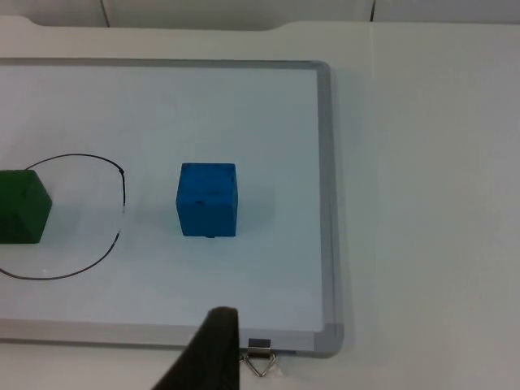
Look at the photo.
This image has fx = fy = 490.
The way the blue cube @ (206, 191) must go, vertically in the frame, to land at the small metal clip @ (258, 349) is down.
In the frame, the small metal clip relative to the green cube @ (26, 203) is on the right.
If the robot picked up the blue cube @ (206, 191), it would carry it to the green cube @ (26, 203) by moving it to the left in the frame.
Considering only the image's vertical axis, the way the green cube @ (26, 203) lies from the small metal clip is up.
